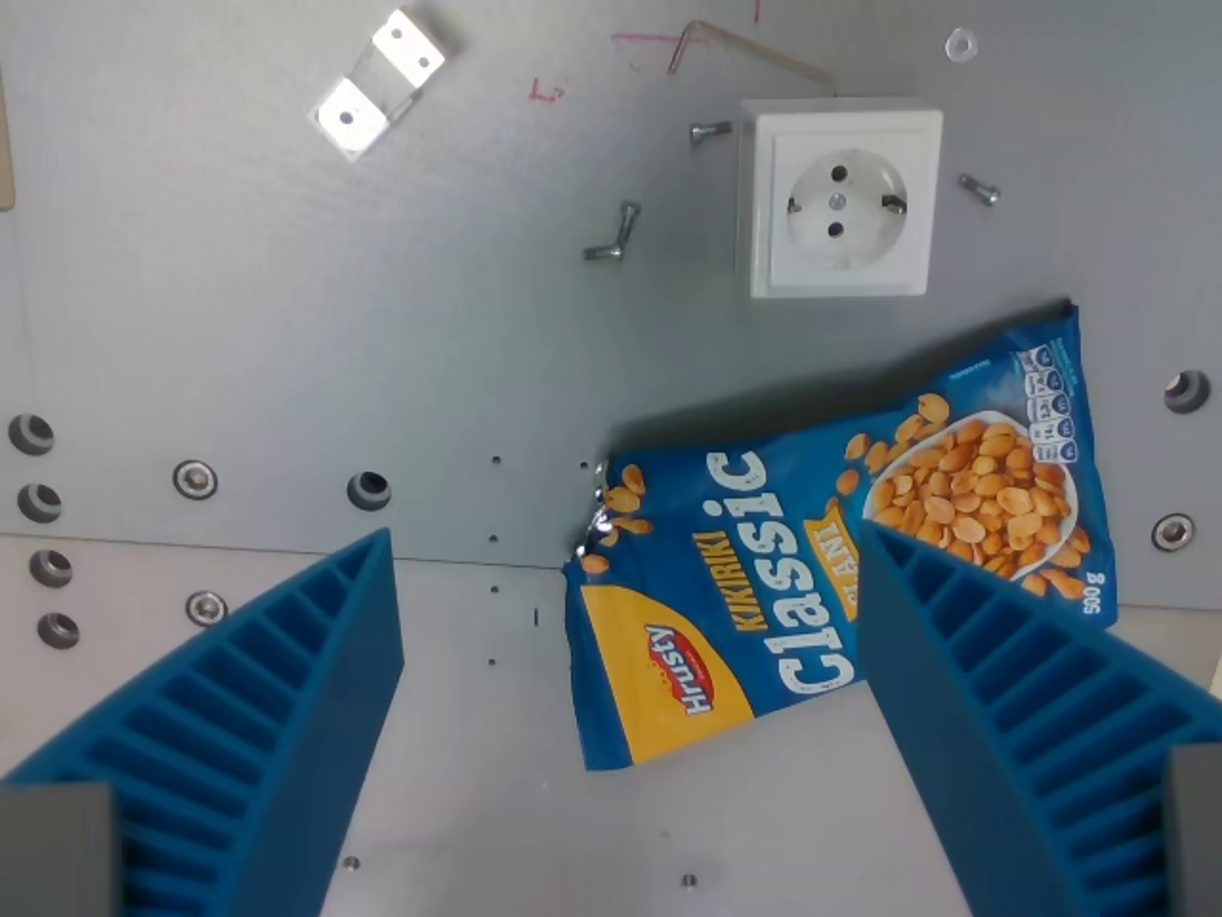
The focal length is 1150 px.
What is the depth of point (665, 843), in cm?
45.2
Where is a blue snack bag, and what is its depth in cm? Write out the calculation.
Position in the image: (711, 602)
Endpoints: (565, 621), (1093, 468)
Size in the image = sqrt((1093 - 565)**2 + (621 - 468)**2) = 550 px
Real size ~ 17.8 cm
Depth = focal length * real size / size in the image = 1150 * 17.8 / 550 = 37.2 cm
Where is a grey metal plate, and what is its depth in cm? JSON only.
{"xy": [243, 300], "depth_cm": 36.6}
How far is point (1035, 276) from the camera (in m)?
0.366
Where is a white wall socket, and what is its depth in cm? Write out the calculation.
Position in the image: (837, 172)
Endpoints: (840, 98), (840, 295)
Size in the image = 295 - 98 = 197 px
Real size ~ 5.6 cm
Depth = focal length * real size / size in the image = 1150 * 5.6 / 197 = 32.7 cm
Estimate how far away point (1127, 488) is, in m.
0.395
